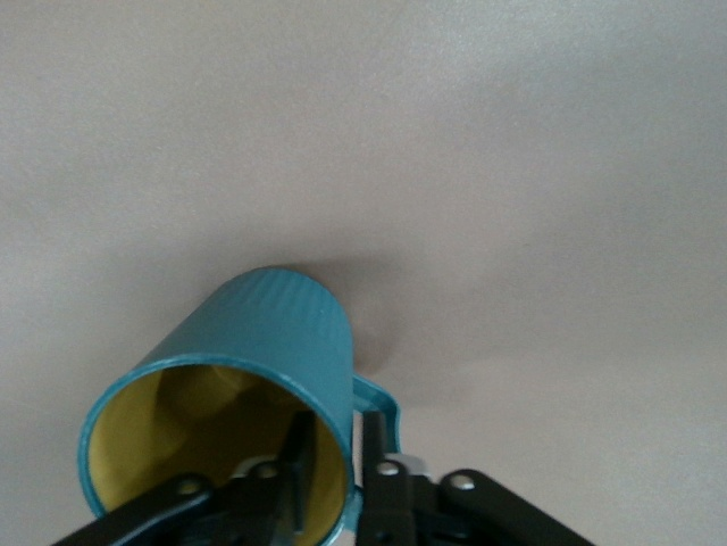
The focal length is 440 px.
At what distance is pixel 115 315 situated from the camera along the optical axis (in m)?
0.215

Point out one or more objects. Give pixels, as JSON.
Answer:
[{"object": "cup", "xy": [244, 375]}, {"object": "small teal handle", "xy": [390, 405]}]

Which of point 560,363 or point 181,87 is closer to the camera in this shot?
point 181,87

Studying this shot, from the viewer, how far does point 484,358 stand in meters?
0.217

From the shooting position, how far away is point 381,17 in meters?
0.175

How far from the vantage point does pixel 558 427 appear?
22.7 cm

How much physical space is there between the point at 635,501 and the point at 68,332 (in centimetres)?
31.4

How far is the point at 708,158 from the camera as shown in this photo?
7.42 inches

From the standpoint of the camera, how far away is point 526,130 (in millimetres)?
187

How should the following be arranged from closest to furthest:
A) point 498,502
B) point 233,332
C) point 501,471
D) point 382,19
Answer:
point 498,502
point 233,332
point 382,19
point 501,471

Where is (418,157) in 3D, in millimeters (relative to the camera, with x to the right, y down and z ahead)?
(23, -51, 191)

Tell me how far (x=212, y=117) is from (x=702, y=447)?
29.3cm

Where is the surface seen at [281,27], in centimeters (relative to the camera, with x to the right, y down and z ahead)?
(-3.4, -10.0, 17.7)

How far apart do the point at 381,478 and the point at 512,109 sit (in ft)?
0.501

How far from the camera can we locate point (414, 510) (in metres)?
0.105

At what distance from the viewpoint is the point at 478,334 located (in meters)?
0.213

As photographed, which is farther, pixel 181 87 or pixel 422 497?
pixel 181 87

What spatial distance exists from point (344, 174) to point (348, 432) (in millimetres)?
111
